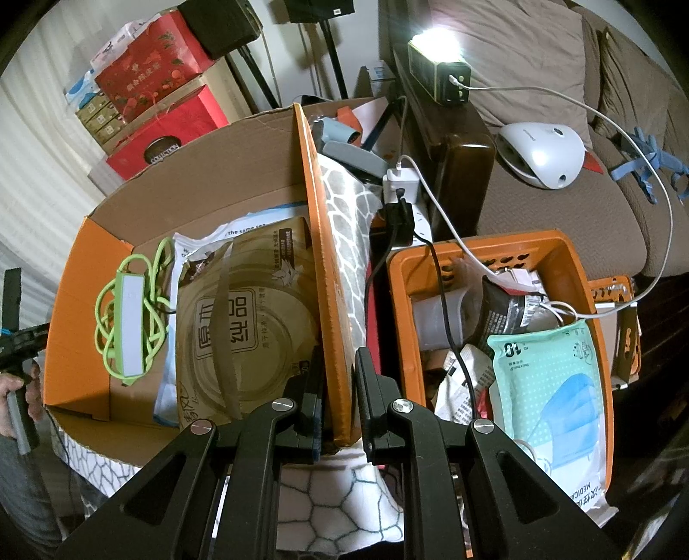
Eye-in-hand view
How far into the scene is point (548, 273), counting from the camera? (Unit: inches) 10.6 inches.
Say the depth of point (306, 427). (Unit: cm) 7.2 centimetres.
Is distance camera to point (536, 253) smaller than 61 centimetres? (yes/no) Yes.
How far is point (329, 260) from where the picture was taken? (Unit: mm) 116 millimetres.
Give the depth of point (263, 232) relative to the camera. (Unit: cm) 16.6 centimetres.
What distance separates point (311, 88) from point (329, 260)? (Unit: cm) 102.2 centimetres.
